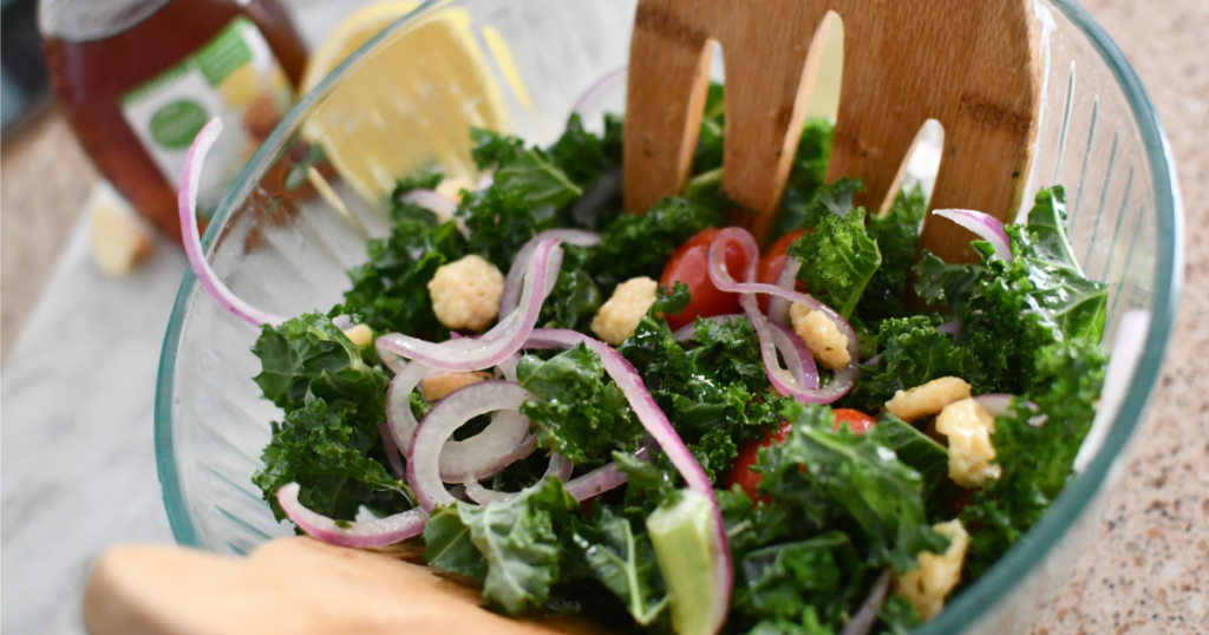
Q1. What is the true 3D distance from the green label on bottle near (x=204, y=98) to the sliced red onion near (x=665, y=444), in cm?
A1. 23.0 cm.

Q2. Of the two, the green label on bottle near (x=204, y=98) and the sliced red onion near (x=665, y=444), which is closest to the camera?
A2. The sliced red onion.

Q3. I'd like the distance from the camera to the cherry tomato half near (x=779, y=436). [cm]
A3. 24.7 cm.

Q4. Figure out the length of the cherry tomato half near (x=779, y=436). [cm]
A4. 3.4 cm.

